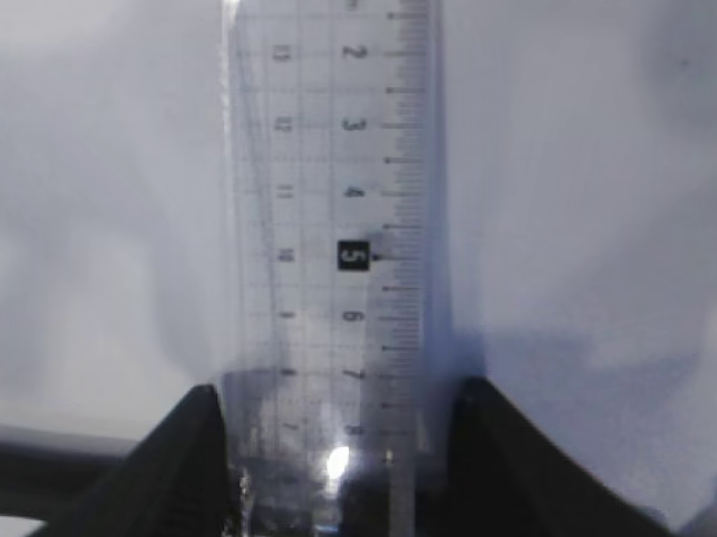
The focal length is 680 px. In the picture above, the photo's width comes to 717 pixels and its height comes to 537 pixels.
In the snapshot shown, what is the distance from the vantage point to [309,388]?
11.5 centimetres

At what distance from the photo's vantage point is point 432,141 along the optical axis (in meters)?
0.102

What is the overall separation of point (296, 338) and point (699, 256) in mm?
64

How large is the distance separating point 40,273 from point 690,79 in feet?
0.352

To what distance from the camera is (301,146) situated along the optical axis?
0.337 ft

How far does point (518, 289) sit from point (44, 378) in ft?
0.286

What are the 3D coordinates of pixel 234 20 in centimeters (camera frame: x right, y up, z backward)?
(-1.8, 3.6, -9.8)

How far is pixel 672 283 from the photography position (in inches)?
4.27

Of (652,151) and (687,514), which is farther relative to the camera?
(687,514)

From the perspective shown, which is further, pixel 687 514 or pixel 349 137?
pixel 687 514

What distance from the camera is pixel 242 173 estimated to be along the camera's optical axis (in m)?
0.106

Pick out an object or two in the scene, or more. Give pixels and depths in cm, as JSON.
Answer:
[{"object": "ruler", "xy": [327, 231], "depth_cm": 10.6}]

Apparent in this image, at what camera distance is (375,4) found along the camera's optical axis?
3.74 inches

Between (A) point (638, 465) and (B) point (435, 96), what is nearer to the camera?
(B) point (435, 96)

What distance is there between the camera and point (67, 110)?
0.347 ft

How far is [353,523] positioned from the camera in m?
0.121

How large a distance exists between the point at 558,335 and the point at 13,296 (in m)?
0.095

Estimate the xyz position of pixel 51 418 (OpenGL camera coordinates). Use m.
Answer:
(-0.058, -0.029, -0.129)
